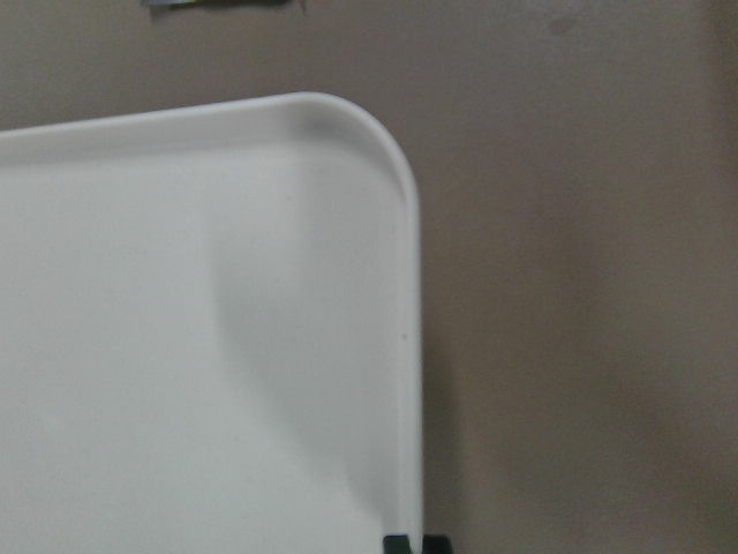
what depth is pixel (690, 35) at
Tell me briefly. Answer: The z-distance from the camera to pixel (690, 35) is 10.5 in.
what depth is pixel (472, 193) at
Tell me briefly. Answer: The z-distance from the camera to pixel (472, 193) is 12.0 in.
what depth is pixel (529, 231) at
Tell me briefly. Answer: The z-distance from the camera to pixel (529, 231) is 11.7 in.
